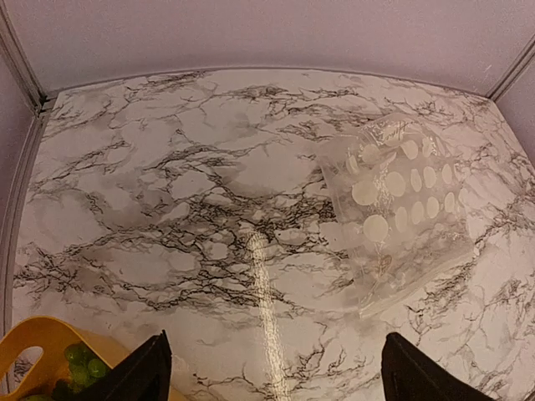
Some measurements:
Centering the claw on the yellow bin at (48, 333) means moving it 0.20 m to the left and 0.09 m down.
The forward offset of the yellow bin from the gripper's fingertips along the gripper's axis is 0.05 m.
